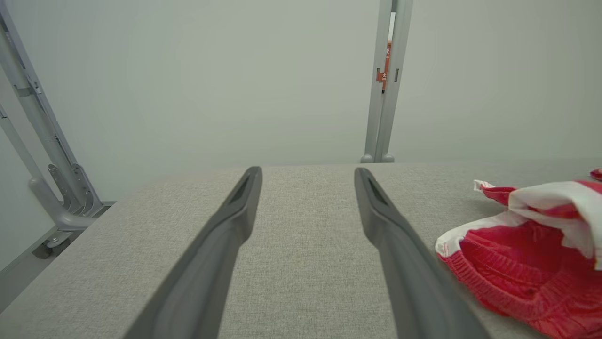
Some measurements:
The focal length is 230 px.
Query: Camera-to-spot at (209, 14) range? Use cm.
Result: 56 centimeters
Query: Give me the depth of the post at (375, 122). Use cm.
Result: 70 centimeters
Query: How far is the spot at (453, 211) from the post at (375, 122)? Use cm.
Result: 44 centimeters
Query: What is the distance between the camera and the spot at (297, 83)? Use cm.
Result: 64 centimeters
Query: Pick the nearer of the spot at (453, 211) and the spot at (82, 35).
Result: the spot at (453, 211)
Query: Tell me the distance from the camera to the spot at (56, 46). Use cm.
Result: 59 centimeters
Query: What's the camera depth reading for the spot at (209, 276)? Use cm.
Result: 6 centimeters
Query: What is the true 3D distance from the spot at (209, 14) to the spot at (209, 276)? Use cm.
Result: 67 centimeters
